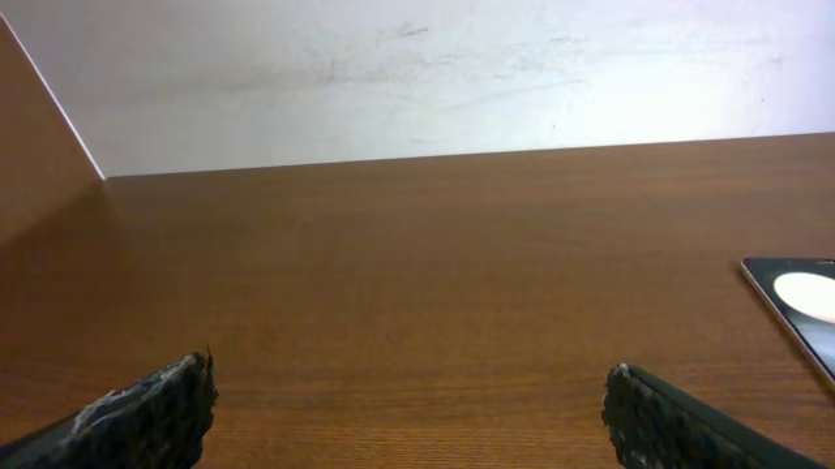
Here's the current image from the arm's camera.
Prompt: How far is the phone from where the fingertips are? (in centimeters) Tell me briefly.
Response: Close to 38.4 centimeters.

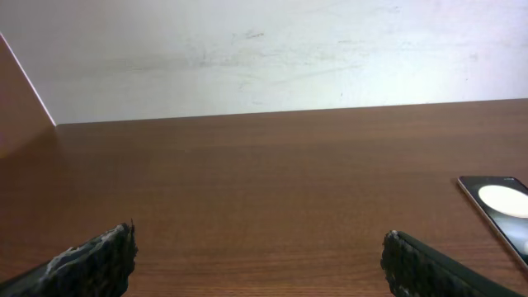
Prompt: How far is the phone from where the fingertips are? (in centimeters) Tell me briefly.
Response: Close to 38.3 centimeters.

